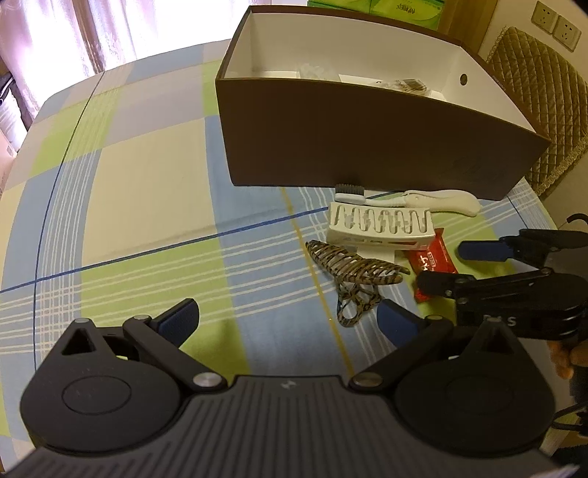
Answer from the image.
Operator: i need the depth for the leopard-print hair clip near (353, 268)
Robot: Around 19.0 centimeters
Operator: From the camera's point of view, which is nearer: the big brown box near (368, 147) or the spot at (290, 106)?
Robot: The spot at (290, 106)
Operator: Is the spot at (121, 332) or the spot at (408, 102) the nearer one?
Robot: The spot at (121, 332)
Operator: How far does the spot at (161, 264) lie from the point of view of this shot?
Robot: Around 22.2 centimeters
